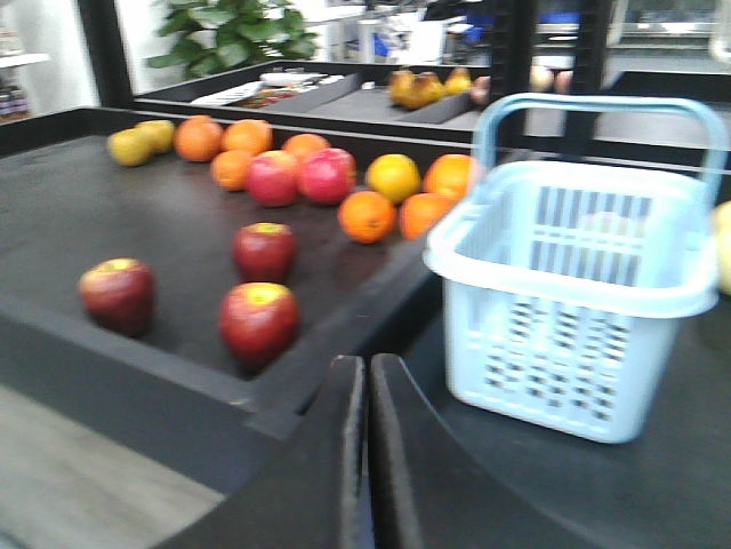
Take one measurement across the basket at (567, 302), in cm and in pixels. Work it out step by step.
True size ≈ 26.9 cm
Opposite edges: (559, 431), (582, 96)
Size in the image = √((582 − 559)² + (431 − 96)²) = 336 px
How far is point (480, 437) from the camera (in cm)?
47.1
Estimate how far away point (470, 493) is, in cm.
7.0
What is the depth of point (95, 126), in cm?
150.3
